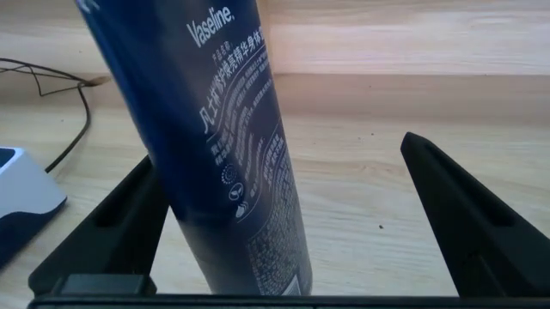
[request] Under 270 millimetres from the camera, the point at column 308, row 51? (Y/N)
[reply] N
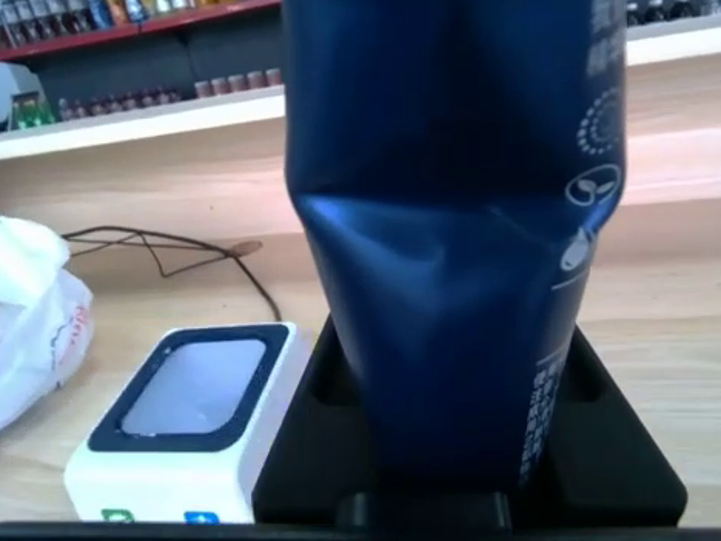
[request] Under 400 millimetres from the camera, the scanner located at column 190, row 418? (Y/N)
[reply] Y
